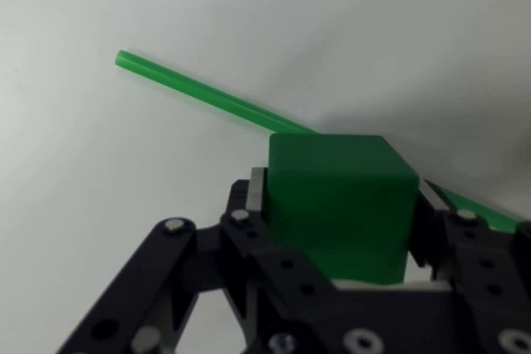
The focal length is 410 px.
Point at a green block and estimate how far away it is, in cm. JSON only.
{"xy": [343, 182], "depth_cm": 14.4}
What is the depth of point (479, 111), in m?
0.186
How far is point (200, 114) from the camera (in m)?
0.205
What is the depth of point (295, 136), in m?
0.184
